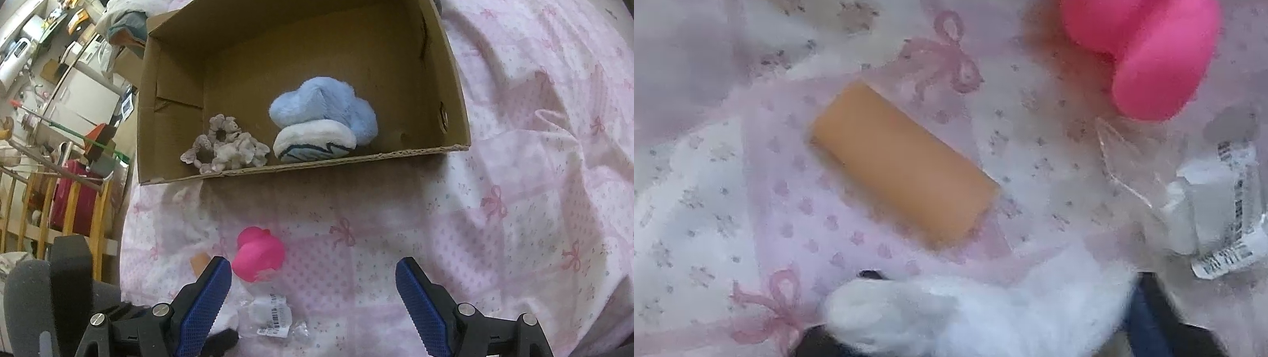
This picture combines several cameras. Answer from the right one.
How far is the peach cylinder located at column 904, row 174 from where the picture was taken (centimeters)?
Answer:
12.6 cm.
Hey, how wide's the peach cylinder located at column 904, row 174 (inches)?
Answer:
1.0 in.
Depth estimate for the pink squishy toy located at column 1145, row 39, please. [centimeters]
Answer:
11.5 cm.
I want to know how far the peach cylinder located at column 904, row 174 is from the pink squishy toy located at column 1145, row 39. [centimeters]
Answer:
6.9 cm.
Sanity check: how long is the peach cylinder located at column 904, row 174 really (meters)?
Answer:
0.052 m.
